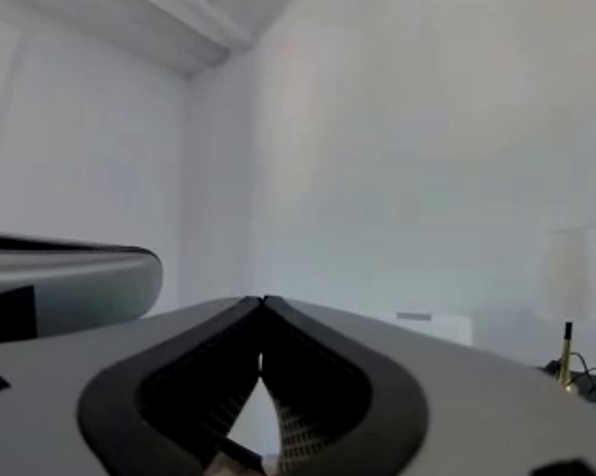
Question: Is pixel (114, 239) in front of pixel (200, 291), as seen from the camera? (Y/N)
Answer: Y

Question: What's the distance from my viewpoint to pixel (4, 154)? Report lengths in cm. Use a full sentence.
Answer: The distance from the camera to pixel (4, 154) is 77.5 cm.

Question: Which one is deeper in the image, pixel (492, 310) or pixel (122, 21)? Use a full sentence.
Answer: Of the two, pixel (122, 21) and pixel (492, 310), the farther is pixel (122, 21).

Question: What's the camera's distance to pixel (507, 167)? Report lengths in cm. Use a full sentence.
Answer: Seen from the camera, pixel (507, 167) lies at a depth of 70.3 cm.

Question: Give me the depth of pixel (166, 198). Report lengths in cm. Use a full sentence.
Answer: The depth at pixel (166, 198) is 142.5 cm.

